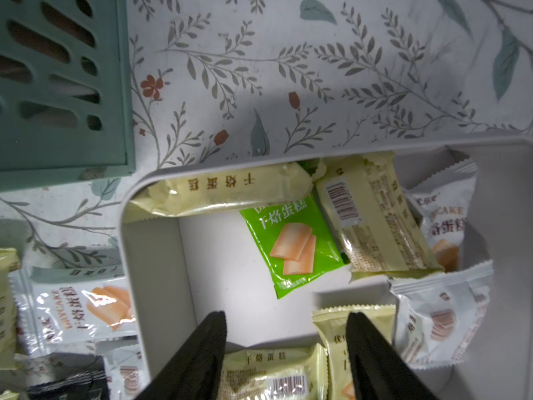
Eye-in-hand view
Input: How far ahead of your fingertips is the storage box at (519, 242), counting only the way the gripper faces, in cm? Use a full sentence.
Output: Moving straight along its axis, the tool tip reaches the level of the storage box at (519, 242) after 2.9 cm.
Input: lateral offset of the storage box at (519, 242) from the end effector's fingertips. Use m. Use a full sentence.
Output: For the fingers to line up with the storage box at (519, 242), the hand should shift 0.114 m right.
